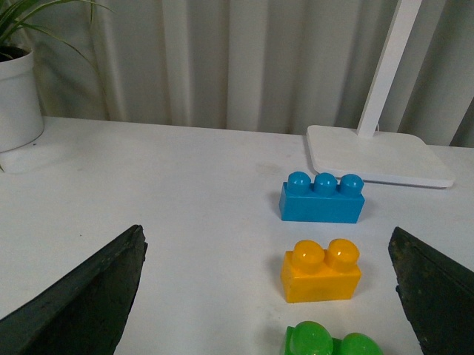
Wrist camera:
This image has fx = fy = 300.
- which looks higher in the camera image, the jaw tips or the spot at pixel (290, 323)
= the jaw tips
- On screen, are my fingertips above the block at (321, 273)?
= yes
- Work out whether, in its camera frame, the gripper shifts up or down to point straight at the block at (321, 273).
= down
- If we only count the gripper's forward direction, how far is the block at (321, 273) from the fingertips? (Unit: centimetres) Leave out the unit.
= 10.4
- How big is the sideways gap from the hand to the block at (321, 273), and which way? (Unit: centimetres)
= right by 6.4
